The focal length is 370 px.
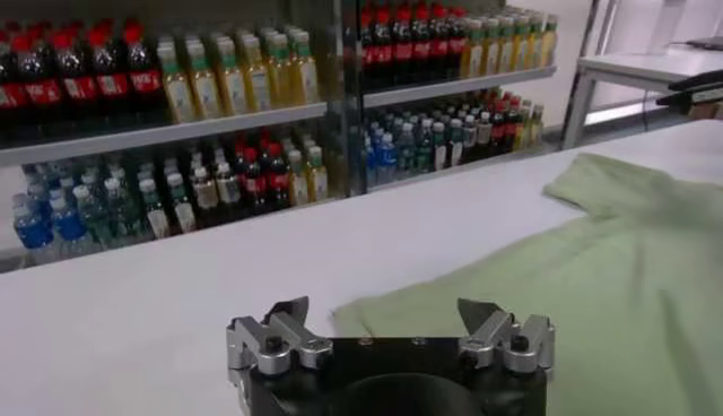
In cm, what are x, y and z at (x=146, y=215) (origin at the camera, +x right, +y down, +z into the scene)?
(-63.6, 0.3, 109.4)

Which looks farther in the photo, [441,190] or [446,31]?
[446,31]

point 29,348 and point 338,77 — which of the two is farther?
point 338,77

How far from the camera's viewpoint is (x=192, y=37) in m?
1.031

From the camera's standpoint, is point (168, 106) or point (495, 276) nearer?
point (495, 276)

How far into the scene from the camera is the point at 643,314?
1.045ft

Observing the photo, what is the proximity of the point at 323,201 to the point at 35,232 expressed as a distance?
0.793m

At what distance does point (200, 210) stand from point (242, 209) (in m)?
0.125

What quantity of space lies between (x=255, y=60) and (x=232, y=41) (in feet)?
0.245

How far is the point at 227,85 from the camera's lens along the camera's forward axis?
101.7 cm

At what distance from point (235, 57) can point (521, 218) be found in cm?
90.2

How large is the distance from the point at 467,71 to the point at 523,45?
9.62 inches

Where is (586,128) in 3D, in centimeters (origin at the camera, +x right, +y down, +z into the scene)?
(150.8, -57.4, 247.5)

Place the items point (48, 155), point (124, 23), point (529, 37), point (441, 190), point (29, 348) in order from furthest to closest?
1. point (529, 37)
2. point (124, 23)
3. point (48, 155)
4. point (441, 190)
5. point (29, 348)

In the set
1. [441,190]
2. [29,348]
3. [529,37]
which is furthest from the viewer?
[529,37]

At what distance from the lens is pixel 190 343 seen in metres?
0.305

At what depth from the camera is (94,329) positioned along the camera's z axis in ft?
1.044

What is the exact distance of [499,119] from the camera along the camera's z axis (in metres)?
1.458

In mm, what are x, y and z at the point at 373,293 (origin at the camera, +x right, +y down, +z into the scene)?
(11, 74, 350)

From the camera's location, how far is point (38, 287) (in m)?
0.364

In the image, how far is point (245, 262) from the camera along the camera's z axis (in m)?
0.390

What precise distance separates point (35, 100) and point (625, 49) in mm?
2987

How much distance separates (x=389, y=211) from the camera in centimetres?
46.7
